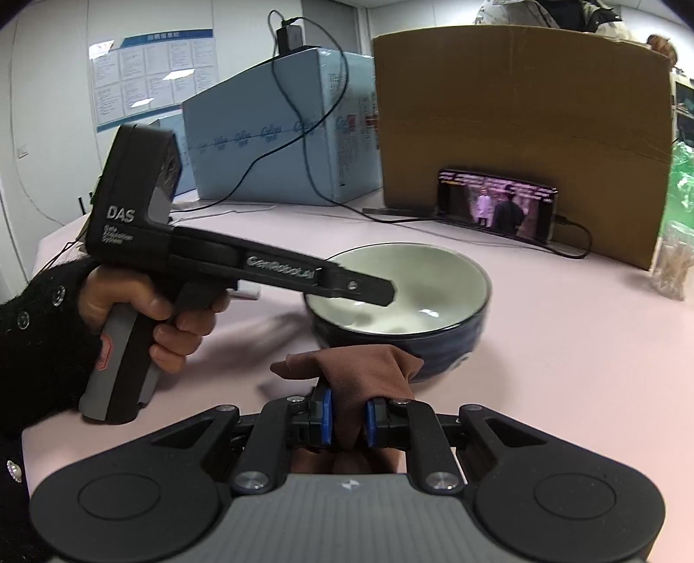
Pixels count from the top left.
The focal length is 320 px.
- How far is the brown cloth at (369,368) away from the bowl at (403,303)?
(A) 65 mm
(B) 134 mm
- B
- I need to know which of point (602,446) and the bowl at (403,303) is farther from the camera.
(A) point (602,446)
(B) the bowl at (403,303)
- B
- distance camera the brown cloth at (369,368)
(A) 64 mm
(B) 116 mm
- B
